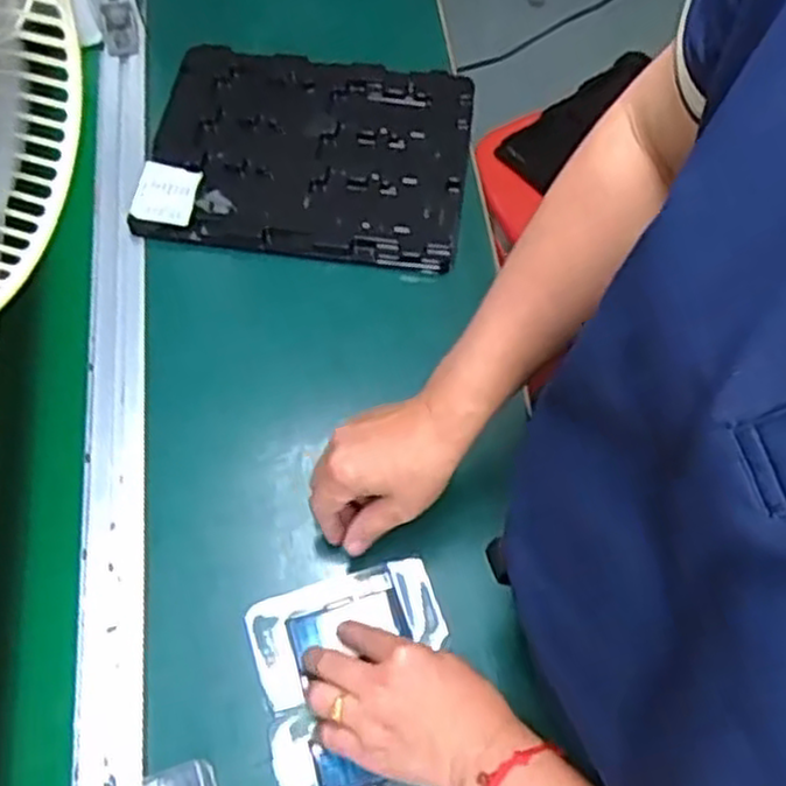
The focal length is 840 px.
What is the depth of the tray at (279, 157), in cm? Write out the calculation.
Opposite edges: (154, 135), (467, 173)
True size ≈ 28.5 cm
Size in the image = √((467 − 154)² + (173 − 135)²) = 315 px
Depth = focal length × true size ÷ size in the image = 840 × 28.5 ÷ 315 = 76.0 cm
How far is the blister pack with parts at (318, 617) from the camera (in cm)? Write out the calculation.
Opposite edges: (255, 664), (435, 596)
True size ≈ 13.0 cm
Size in the image = √((435 − 255)² + (664 − 596)²) = 192 px
Depth = focal length × true size ÷ size in the image = 840 × 13.0 ÷ 192 = 56.9 cm
